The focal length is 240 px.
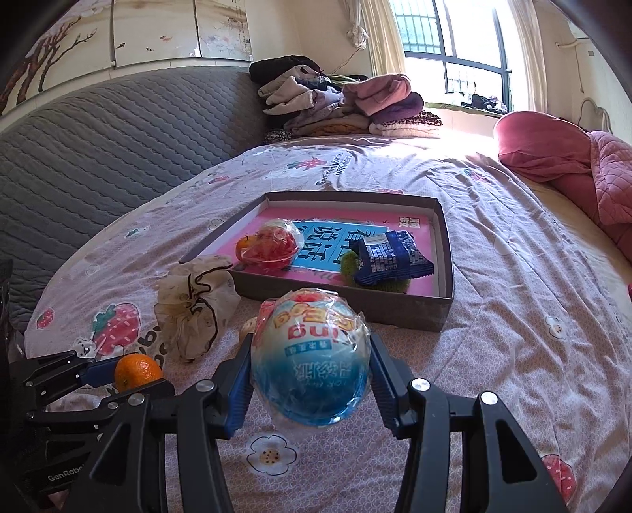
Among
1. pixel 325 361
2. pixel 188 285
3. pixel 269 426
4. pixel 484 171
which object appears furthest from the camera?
pixel 484 171

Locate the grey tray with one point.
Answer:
(444, 252)

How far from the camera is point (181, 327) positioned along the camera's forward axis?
18.0 cm

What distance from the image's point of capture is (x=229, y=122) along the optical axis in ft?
3.240

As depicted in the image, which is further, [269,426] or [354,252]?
[354,252]

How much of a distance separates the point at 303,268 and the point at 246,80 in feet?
4.783

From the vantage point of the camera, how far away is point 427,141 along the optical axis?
2.608 ft

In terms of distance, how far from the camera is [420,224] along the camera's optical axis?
1.023ft

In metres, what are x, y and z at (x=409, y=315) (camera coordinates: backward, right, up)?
(-0.183, 0.077, -0.032)

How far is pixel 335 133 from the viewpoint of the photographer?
111.3 cm

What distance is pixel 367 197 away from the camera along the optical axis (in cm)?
36.2

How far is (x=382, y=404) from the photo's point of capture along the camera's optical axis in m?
0.078

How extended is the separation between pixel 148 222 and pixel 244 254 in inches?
15.95

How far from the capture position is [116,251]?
1.261 ft

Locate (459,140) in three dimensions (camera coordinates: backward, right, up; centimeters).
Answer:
(-84.8, 67.9, 63.3)

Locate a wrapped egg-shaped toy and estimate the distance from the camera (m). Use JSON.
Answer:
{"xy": [311, 357], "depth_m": 0.079}

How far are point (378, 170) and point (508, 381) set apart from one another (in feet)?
1.691

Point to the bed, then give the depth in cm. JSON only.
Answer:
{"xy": [513, 315], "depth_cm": 16.6}

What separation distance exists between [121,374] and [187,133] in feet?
3.375

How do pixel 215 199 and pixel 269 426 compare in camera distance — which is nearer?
pixel 269 426
